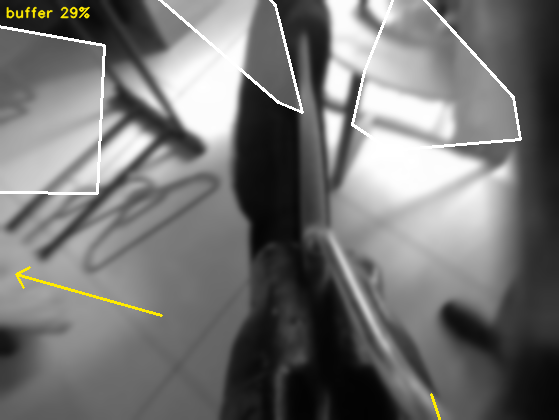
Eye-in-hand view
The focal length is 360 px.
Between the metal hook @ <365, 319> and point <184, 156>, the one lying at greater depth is point <184, 156>.
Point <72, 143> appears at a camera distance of ninety-eight centimetres.
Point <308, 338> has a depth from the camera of six centimetres.
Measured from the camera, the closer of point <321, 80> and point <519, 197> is point <321, 80>.
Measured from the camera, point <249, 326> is seven centimetres away.
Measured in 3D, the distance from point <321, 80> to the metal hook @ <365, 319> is eleven centimetres.
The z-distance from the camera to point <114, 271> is eighty-five centimetres.
